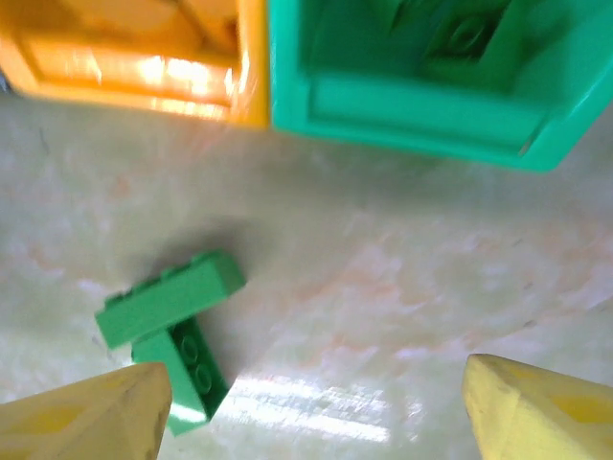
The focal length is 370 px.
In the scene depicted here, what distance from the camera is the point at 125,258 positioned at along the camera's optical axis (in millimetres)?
203

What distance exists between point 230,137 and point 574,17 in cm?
15.5

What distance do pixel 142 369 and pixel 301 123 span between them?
110 mm

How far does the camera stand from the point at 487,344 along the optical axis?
18.8 cm

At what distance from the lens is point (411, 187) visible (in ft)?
0.62

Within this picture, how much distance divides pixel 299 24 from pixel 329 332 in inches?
5.58

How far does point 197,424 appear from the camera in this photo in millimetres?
170

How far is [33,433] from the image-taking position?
6.3cm

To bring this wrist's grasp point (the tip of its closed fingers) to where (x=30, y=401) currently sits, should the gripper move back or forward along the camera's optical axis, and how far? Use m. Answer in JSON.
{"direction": "back", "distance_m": 0.021}

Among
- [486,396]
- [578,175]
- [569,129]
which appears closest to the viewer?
[486,396]

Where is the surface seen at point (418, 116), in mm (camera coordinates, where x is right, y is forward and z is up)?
(43, 149, 46)

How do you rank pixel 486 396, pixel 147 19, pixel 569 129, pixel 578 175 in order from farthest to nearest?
pixel 578 175 → pixel 147 19 → pixel 569 129 → pixel 486 396

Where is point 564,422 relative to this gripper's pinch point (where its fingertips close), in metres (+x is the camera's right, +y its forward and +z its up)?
(0.040, -0.033, 0.005)

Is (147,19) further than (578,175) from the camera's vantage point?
No

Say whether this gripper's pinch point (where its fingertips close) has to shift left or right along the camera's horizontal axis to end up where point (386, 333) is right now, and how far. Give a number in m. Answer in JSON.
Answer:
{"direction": "right", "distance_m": 0.038}

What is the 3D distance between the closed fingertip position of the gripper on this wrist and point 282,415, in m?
0.12

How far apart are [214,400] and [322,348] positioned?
0.195ft

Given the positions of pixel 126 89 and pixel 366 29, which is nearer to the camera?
pixel 126 89

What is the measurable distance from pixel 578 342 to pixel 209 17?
0.23 meters

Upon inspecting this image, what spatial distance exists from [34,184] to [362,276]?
0.615 ft

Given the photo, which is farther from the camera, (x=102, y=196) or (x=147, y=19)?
(x=102, y=196)

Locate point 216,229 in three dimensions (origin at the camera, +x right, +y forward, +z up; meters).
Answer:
(-0.049, 0.198, 0.001)

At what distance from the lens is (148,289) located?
16.9 centimetres

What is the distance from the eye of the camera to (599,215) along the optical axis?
181 mm

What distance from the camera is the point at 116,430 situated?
71 mm

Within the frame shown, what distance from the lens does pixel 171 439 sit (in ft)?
0.67

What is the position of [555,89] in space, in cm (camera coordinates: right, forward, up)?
(9.6, 14.5, 5.5)
